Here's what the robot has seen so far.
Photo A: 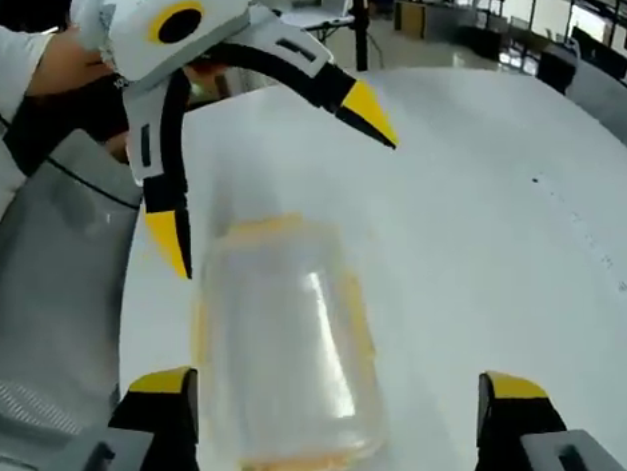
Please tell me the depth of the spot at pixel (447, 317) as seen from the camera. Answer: 22.6 cm
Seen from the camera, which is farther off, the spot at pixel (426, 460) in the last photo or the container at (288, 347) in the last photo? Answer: the container at (288, 347) in the last photo
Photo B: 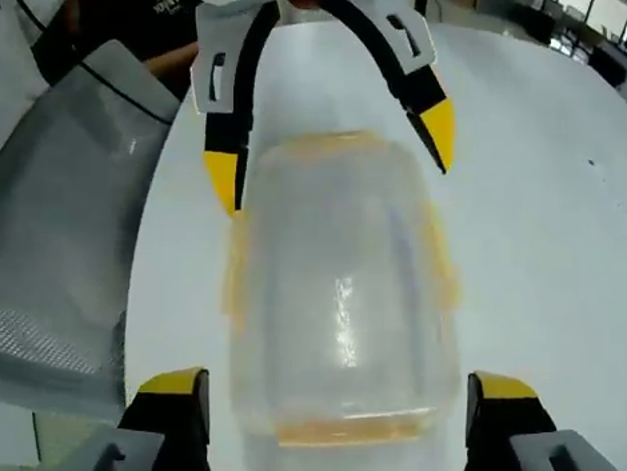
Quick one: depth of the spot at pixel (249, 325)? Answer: 19.8 cm
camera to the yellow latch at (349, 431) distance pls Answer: 15.3 cm
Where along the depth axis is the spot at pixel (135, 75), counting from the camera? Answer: 29.5 cm
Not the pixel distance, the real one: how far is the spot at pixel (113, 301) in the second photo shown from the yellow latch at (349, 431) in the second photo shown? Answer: 25.2 cm
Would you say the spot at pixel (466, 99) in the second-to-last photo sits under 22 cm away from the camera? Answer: no
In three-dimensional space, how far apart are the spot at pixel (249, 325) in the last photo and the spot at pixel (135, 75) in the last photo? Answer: 37.4 cm
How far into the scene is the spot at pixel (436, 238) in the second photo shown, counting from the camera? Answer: 21.6 cm
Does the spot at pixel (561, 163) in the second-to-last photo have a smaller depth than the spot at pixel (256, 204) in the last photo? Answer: no
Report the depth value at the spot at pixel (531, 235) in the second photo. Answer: 20.7 cm
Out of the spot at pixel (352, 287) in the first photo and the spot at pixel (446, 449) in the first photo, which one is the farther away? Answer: the spot at pixel (352, 287) in the first photo
